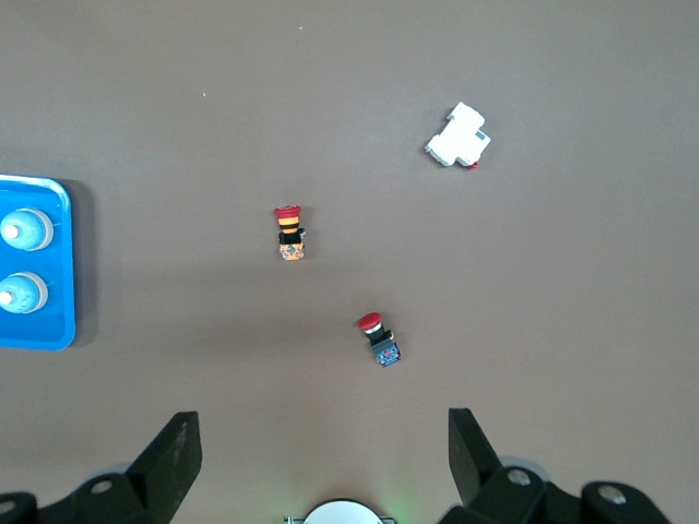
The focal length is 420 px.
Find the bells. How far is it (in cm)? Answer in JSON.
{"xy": [21, 292], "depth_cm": 62.7}
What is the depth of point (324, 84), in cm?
60.5
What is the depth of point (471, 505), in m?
0.091
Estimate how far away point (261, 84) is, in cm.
60.6
